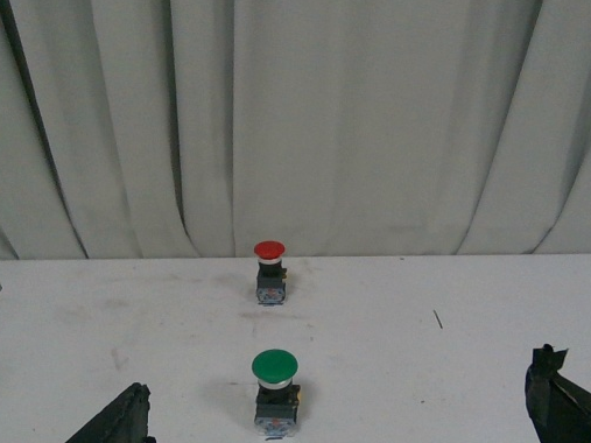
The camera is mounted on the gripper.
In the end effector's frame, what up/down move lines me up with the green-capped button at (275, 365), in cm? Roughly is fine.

You'd move 19 cm down.

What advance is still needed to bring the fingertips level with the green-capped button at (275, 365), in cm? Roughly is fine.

Around 22 cm to go.

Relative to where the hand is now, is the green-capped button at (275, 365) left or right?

Should be left.

